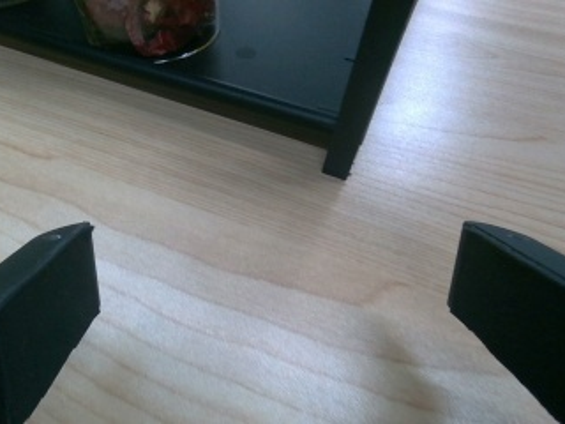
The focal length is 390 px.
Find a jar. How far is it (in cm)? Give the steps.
Position in the image: (165, 29)
Endpoints: (87, 31), (216, 31)
Size in the image = 216 - 87 = 129 px
Physical size ≈ 5.8 cm
Distance from the camera = focal length * physical size / size in the image = 390 * 5.8 / 129 = 17.5 cm
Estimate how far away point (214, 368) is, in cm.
10.5
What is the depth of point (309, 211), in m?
0.14
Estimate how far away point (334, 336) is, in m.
0.11
